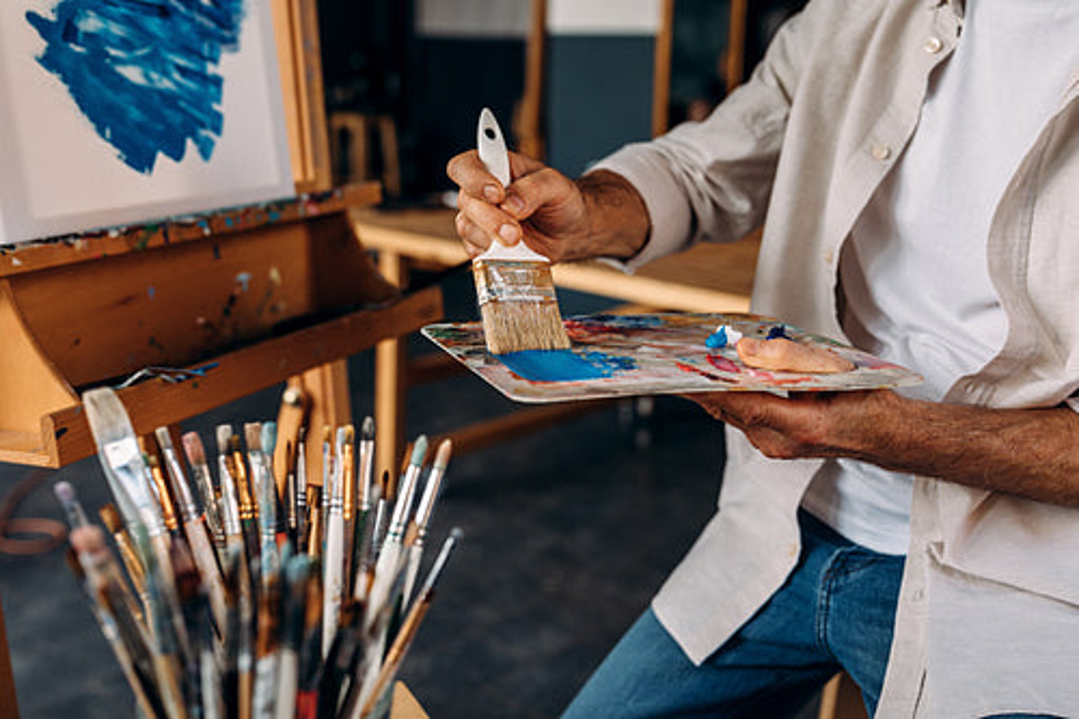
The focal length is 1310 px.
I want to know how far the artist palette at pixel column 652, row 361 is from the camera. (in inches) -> 41.9
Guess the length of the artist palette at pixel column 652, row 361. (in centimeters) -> 39.7
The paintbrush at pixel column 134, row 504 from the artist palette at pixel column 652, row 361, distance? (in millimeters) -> 430
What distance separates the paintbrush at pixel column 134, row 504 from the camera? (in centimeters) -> 82.2
